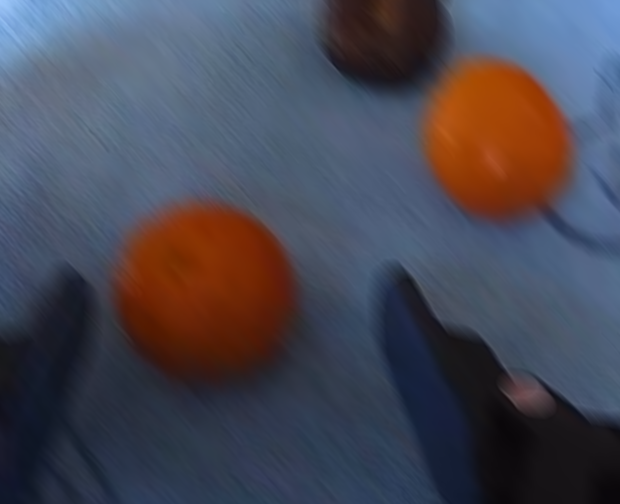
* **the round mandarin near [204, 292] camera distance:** 11 cm.
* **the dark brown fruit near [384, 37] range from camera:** 16 cm.
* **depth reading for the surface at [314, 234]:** 15 cm.
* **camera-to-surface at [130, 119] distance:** 17 cm.
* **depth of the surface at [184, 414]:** 13 cm.
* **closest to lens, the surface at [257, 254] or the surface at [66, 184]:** The surface at [257, 254].
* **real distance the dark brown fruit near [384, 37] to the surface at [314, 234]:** 6 cm.
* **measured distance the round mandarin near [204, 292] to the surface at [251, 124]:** 7 cm.
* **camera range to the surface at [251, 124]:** 17 cm.
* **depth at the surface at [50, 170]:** 16 cm.
